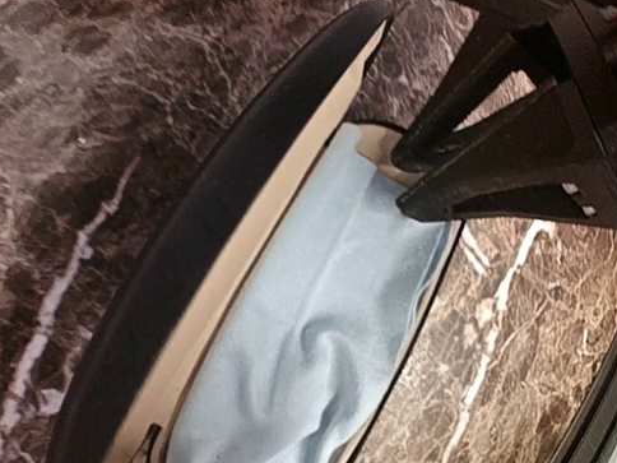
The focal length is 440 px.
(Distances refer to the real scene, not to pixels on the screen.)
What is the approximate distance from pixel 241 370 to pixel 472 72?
117mm

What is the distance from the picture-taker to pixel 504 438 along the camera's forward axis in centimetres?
18.0

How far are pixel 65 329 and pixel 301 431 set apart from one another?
86 millimetres

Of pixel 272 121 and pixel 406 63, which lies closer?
pixel 272 121

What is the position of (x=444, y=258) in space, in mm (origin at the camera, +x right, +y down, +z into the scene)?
(53, 10, 167)

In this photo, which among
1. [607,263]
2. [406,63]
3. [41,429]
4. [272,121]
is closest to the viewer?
[272,121]

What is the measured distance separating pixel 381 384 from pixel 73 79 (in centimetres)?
16.0

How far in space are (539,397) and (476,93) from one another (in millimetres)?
159

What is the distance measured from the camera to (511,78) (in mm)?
216

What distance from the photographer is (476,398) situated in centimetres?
17.8

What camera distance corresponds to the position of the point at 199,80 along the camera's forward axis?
15.7 cm

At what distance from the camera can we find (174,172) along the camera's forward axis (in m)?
0.149

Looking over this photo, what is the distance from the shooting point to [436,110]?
0.133 metres

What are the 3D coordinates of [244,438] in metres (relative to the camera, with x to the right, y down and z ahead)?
(-0.022, 0.067, 0.131)

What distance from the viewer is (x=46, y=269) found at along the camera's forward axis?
0.426ft

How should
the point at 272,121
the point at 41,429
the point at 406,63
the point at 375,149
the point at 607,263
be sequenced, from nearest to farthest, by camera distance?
the point at 272,121 < the point at 41,429 < the point at 375,149 < the point at 406,63 < the point at 607,263

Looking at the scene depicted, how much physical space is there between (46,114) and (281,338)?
11.7cm

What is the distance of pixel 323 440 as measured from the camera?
13.7 centimetres

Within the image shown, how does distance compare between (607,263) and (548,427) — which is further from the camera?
(607,263)

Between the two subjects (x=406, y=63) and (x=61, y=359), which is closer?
(x=61, y=359)

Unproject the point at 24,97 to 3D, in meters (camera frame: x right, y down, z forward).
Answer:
(-0.105, -0.051, 0.134)

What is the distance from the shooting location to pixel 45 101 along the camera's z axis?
136mm

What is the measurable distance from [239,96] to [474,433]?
0.579 ft
